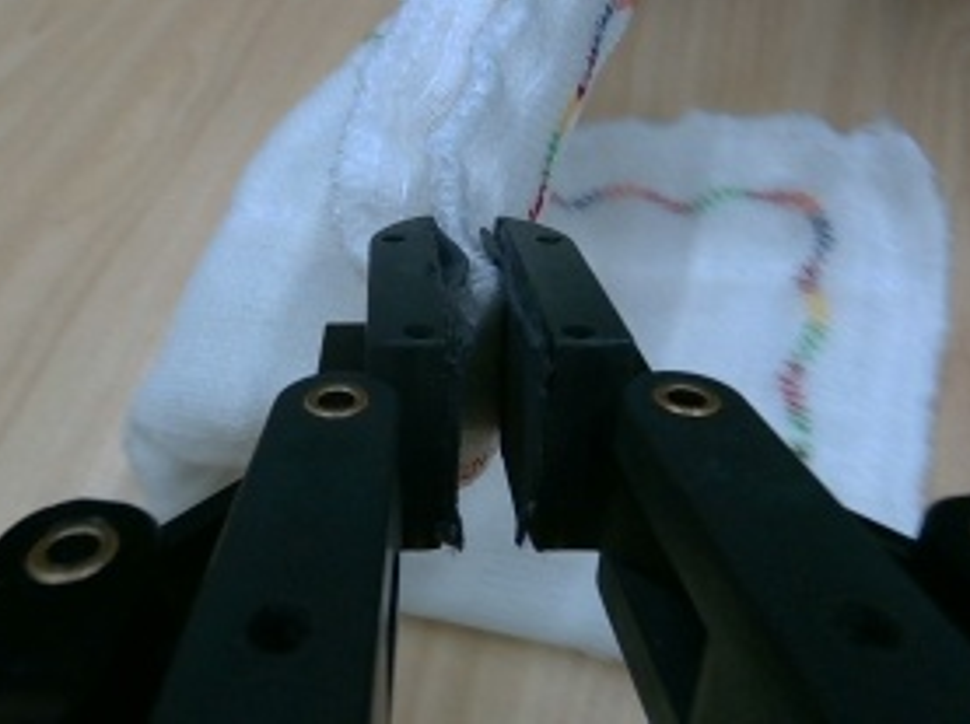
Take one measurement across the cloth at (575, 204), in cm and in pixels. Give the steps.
Real size ≈ 18.6 cm
Opposite edges: (237, 198), (940, 211)
Size in pixels = √((940 - 237)² + (211 - 198)²) = 703 px
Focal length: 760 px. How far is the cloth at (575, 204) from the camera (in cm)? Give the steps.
Distance = focal length × real size / size in pixels = 760 × 18.6 / 703 = 20.1 cm
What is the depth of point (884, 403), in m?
0.170
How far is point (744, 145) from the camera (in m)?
0.214
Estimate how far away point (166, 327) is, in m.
0.196
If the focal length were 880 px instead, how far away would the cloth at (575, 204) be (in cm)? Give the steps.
Distance = focal length × real size / size in pixels = 880 × 18.6 / 703 = 23.3 cm
